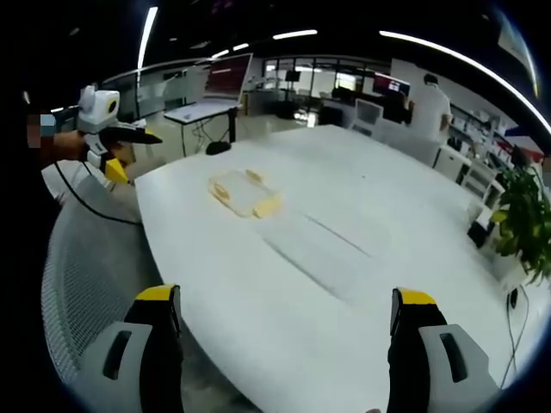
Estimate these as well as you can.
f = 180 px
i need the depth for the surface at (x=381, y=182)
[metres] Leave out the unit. 0.526
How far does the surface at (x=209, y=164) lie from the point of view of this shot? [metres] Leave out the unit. 0.537
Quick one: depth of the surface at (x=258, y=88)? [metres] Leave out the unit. 4.720
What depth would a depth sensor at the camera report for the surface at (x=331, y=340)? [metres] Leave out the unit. 0.186
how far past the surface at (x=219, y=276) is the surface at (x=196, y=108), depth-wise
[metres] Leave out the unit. 0.406
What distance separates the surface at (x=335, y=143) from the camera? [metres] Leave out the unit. 0.789
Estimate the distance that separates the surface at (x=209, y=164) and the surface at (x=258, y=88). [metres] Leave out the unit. 5.549
